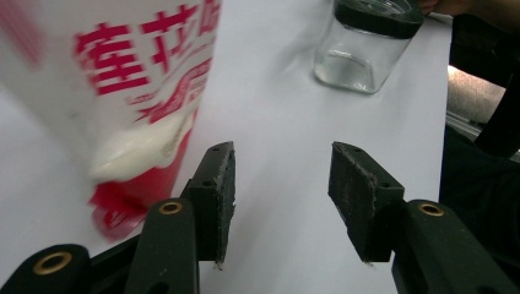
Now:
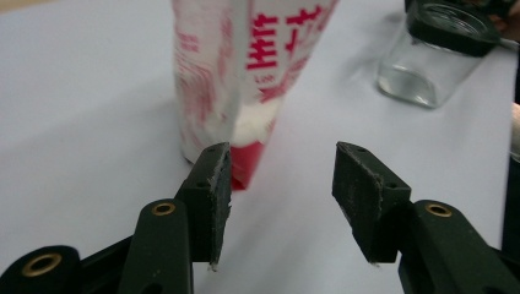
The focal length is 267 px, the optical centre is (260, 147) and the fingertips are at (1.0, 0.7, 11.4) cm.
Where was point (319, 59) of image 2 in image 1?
[251, 51]
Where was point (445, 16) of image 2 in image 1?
out of view
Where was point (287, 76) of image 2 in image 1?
[184, 86]
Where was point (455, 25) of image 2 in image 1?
[384, 5]
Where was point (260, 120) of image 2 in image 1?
[153, 143]
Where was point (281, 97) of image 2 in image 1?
[180, 110]
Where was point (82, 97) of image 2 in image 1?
out of view
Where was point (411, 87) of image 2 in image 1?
[349, 74]
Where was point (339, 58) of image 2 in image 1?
[273, 48]
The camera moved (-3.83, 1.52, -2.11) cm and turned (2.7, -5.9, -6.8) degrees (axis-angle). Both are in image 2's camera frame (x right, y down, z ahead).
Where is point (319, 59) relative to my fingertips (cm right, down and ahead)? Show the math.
Same point in image 1: (251, 51)
Lens distortion: small
With the camera's turn undone = (251, 51) rotated by (-2.7, 5.9, 6.8) degrees = (289, 66)
Parallax in x = 289 - 319 = -30 px
Pixels from centre = 289 - 260 = 29 px
Depth = (focal length × move right - pixels from centre × move ahead) / parallax = (267 × (-3.83) - 29 × (-2.11)) / (-30) = (-1022.61 - (-61.19)) / (-30) = -961.42 / (-30) = 32.0 cm
Right of the camera = (x - centre x) × depth / focal length = (319 - 260) × 32.0 / 267 = 7.1 cm
Down from the camera = (y - centre y) × depth / focal length = (59 - 147) × 32.0 / 267 = -10.5 cm
Offset = (right, down, depth) - fingertips = (7.1, -10.5, 32.0) - (1.0, 0.7, 11.4) = (6.1, -11.2, 20.6) cm
Between the fingers? no
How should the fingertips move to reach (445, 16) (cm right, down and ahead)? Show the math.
Same point in image 1: out of view, so can't triangulate
Estimated depth ≈ 25.4 cm
Right of the camera ≈ 17.9 cm
Down from the camera ≈ -12.6 cm
Offset = (right, down, depth) - fingertips = (17.9, -12.6, 25.4) - (1.0, 0.7, 11.4) = (16.9, -13.3, 14.0) cm
Between the fingers? no
